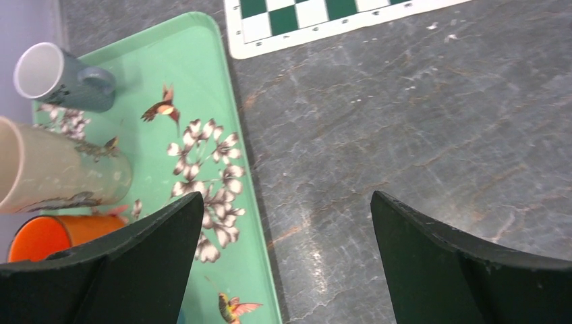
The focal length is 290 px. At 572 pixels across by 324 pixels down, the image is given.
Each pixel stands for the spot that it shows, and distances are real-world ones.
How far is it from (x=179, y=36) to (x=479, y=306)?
17.45 inches

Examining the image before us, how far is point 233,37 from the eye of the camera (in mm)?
386

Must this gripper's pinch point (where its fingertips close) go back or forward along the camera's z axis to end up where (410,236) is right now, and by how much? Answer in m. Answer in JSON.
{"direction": "back", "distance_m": 0.048}

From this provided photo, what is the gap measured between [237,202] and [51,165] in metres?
0.19

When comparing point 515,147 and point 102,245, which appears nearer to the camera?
point 102,245

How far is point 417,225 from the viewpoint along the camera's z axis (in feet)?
0.32

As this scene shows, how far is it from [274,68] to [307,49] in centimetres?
4.8

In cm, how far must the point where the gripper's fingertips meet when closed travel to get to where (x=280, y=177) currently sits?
19.8

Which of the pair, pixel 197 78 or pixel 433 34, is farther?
pixel 197 78

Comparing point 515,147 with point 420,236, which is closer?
point 420,236

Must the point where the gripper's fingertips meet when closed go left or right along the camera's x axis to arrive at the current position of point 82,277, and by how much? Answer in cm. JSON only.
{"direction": "left", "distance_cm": 4.3}

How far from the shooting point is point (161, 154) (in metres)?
0.38

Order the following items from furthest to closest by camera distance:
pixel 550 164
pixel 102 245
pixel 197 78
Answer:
1. pixel 197 78
2. pixel 550 164
3. pixel 102 245

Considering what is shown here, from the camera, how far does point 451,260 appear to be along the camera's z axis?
7.6 cm

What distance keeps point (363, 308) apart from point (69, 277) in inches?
12.00

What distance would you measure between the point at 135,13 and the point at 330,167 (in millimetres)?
371

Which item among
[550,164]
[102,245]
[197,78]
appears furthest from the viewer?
[197,78]

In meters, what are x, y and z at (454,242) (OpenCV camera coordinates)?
(0.047, 0.023, 0.083)

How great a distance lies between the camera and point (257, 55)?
37.5cm

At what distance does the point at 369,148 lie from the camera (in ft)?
1.08

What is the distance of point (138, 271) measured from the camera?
3.35 inches

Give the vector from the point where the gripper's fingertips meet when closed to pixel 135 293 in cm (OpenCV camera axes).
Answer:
(-4.2, 1.9, -6.6)

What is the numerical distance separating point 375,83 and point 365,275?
0.21 m

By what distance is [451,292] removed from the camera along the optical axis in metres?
0.08

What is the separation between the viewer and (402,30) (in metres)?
0.34

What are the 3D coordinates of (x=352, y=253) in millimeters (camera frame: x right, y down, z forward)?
(67, 98, 317)

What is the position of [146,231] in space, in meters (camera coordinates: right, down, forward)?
(-0.046, 0.022, 0.092)
